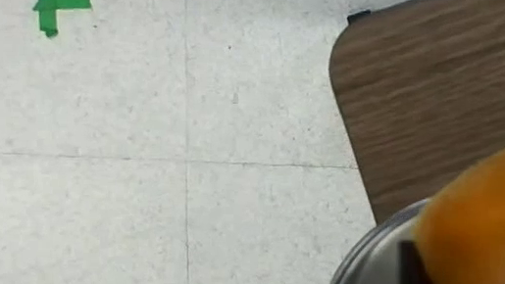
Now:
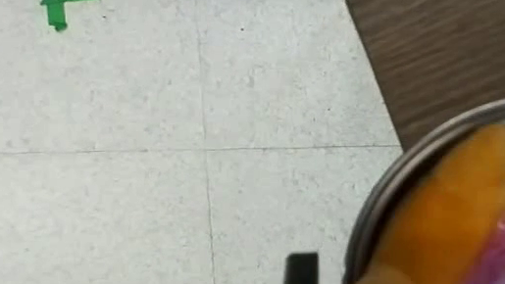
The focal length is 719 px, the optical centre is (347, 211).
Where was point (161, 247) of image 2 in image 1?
[137, 252]
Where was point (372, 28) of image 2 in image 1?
[353, 113]
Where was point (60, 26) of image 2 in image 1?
[50, 32]
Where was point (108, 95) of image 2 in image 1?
[94, 102]
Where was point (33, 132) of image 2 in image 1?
[18, 134]
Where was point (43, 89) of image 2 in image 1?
[30, 92]
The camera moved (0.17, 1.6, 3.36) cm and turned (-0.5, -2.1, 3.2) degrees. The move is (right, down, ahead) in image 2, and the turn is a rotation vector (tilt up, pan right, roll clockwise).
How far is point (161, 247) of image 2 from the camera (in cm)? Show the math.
Match in image 1: (137, 252)
Lens distortion: small
With the camera's turn undone = (137, 252) rotated by (0.5, 2.1, -3.2) degrees = (168, 256)
Parallax in y = 256 - 247 = 9 px, too small to triangulate
Depth by eye ≈ 97.8 cm
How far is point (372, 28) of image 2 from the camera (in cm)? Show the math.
Match in image 1: (353, 113)
Lens distortion: small
With the camera's turn undone = (353, 113) rotated by (0.5, 2.1, -3.2) degrees = (374, 106)
Parallax in y = 106 - 28 = 78 px
Pixels from centre = 106 - 211 = -105 px
Depth = (focal length × move down - pixels from centre × move ahead) / parallax = (719 × 1.6 - (-105) × 3.36) / 78 = (1150.4 - (-352.8)) / 78 = 1503.2 / 78 = 19.3 cm
